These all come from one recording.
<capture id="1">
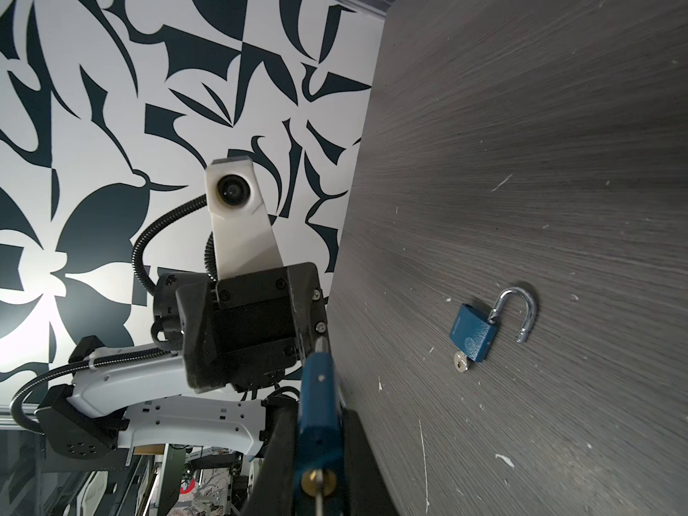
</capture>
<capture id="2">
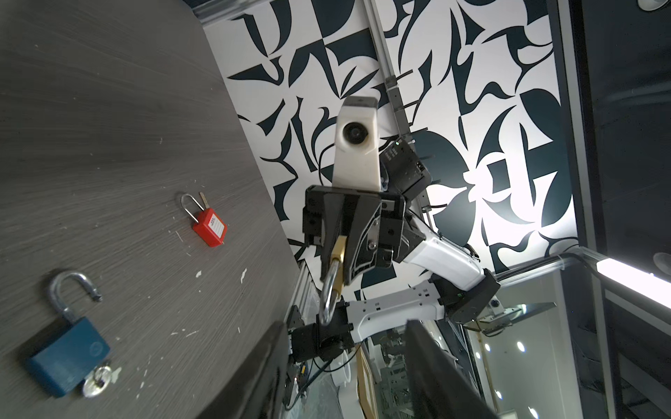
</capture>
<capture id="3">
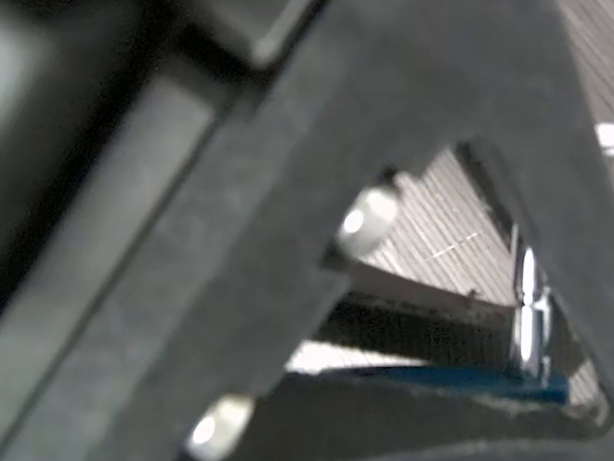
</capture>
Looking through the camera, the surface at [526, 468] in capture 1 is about 22 cm away.
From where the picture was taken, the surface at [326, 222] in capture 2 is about 20 cm away.
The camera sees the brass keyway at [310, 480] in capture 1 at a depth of 7 cm.
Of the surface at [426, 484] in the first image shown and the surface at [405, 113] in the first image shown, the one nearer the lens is the surface at [426, 484] in the first image shown.
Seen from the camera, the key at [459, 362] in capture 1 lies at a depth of 28 cm.
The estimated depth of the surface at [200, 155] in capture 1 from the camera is 63 cm.
